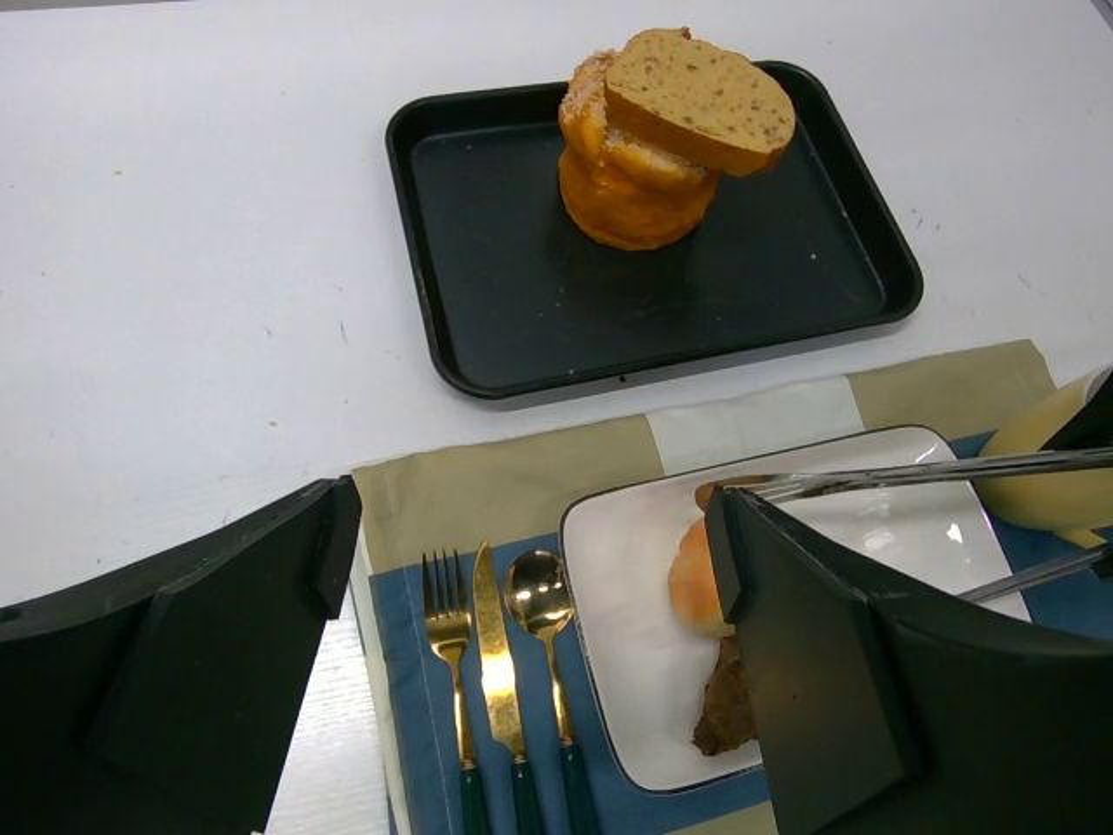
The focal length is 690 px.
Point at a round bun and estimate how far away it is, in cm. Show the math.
Position in the image: (693, 592)
Edges: (681, 539), (707, 636)
Span in the image = sqrt((707 - 681)^2 + (636 - 539)^2) = 100 px
Real span: about 5.2 cm
Depth = focal length * real span / span in the image = 690 * 5.2 / 100 = 35.9 cm
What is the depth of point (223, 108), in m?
0.489
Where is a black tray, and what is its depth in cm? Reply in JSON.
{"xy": [797, 253], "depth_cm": 49.5}
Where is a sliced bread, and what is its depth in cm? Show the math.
Position in the image: (689, 96)
Edges: (613, 59), (787, 144)
Span in the image = sqrt((787 - 613)^2 + (144 - 59)^2) = 194 px
Real span: about 11.1 cm
Depth = focal length * real span / span in the image = 690 * 11.1 / 194 = 39.5 cm
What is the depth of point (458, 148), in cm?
49.8
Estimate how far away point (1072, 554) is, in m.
0.418
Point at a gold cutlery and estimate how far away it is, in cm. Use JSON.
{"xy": [442, 583], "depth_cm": 37.6}
